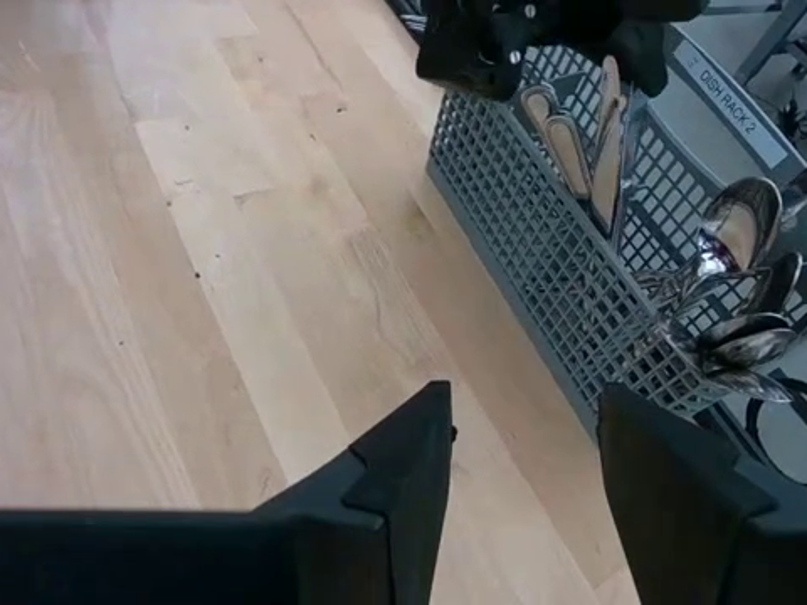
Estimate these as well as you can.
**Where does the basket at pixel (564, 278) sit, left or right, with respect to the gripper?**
right

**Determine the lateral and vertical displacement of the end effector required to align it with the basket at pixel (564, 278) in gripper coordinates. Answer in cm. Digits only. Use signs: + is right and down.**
[4.9, 6.0]

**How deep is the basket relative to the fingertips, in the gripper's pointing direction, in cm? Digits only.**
26.5

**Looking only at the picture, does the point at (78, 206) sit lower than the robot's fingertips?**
no

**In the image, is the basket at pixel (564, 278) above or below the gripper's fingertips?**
above

